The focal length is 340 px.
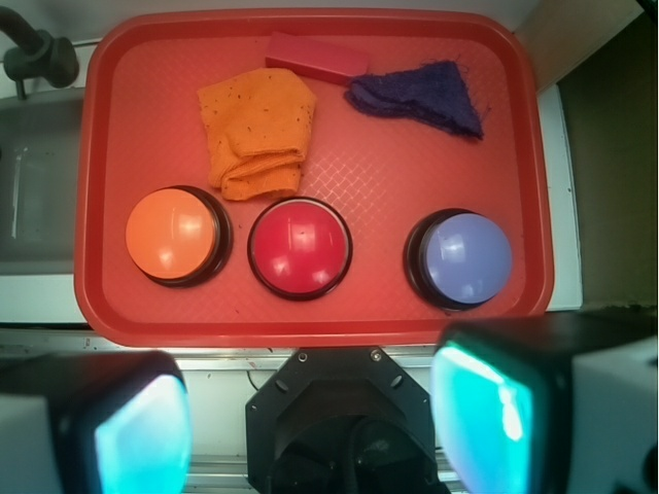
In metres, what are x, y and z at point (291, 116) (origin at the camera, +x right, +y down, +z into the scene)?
(-0.017, -0.112, 0.279)

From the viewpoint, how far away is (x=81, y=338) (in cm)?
30.9

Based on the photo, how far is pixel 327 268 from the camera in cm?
27.6

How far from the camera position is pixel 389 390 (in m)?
0.26

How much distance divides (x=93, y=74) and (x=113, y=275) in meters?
0.19

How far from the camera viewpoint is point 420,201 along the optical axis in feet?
0.99

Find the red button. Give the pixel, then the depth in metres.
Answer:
[301, 247], 0.272 metres

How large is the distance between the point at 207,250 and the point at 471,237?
0.21 m

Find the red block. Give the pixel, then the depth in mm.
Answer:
(316, 58), 299 mm

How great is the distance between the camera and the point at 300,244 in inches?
10.72

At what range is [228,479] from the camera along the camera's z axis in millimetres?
293

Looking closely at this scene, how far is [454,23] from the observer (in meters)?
0.30

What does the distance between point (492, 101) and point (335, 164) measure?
0.16 m

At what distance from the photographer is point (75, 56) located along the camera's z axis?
1.052 ft

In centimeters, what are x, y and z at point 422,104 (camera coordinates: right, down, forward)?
(9.5, -12.8, 29.1)

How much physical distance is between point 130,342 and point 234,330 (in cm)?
9.2

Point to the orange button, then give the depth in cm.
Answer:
(176,235), 27.1 cm
